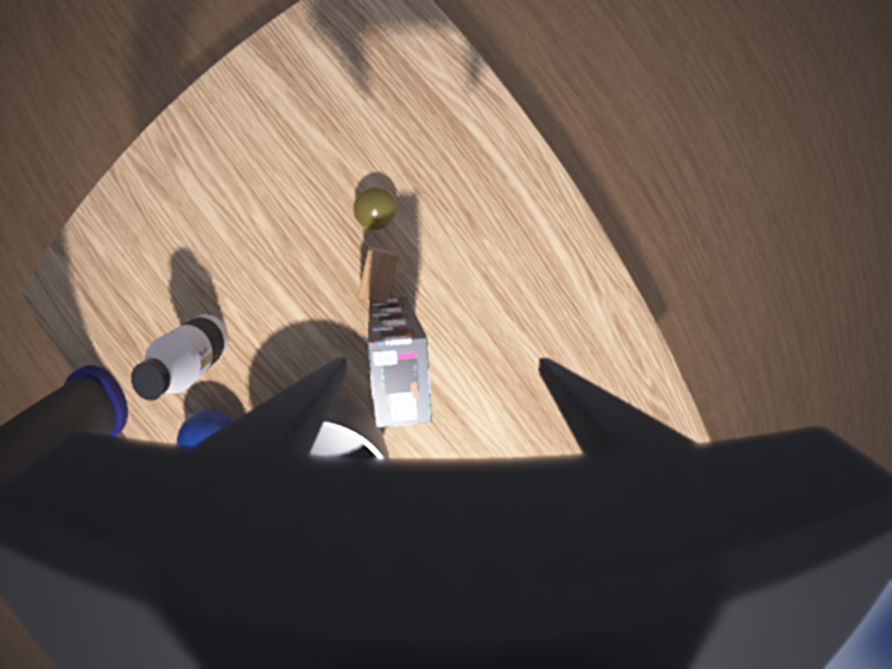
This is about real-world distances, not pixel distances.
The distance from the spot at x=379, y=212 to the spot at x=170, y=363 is 0.213 meters.
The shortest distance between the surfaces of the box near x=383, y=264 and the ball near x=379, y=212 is 0.016 meters.
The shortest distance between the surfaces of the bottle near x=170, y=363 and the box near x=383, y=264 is 0.143 meters.
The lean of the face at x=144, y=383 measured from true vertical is 90 degrees.
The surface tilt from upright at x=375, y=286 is 90 degrees.
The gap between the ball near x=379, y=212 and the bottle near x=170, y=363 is 0.169 meters.
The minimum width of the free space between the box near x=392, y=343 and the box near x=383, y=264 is 0.005 meters.
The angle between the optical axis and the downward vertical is 17 degrees.
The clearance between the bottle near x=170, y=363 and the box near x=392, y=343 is 0.147 meters.
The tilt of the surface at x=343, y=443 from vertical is 90 degrees.
